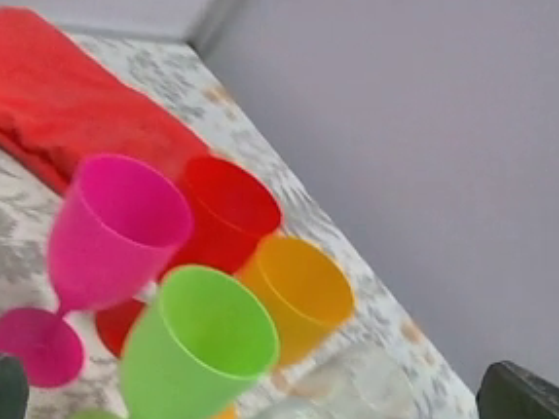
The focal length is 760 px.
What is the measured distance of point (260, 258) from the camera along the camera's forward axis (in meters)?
0.56

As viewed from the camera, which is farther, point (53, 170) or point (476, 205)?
point (476, 205)

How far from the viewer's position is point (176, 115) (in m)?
0.94

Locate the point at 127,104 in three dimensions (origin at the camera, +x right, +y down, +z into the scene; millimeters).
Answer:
(-164, -112, 826)

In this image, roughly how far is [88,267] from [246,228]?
0.499ft

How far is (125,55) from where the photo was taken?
981mm

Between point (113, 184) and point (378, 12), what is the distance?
22.76 inches

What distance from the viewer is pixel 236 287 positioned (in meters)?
0.49

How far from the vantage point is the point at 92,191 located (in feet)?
1.68

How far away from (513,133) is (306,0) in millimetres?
342

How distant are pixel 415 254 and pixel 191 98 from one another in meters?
0.35

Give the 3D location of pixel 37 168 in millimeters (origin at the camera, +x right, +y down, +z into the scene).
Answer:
(-226, -37, 707)

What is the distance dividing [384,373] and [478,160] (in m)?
0.50

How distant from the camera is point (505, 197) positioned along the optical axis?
91.1cm

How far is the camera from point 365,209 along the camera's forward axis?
101.9 centimetres

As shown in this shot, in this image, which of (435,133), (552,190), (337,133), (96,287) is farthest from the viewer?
(337,133)

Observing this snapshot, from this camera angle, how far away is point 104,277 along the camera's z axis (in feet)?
1.57

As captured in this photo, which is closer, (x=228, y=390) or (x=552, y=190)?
(x=228, y=390)

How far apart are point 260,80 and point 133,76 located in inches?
8.77

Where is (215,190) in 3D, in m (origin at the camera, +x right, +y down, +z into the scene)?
(-0.050, -0.014, 0.592)

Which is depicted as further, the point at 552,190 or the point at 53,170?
the point at 552,190

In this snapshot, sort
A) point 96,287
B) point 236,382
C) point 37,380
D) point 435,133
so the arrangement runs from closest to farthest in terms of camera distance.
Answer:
point 236,382
point 96,287
point 37,380
point 435,133

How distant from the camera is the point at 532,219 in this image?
35.18 inches
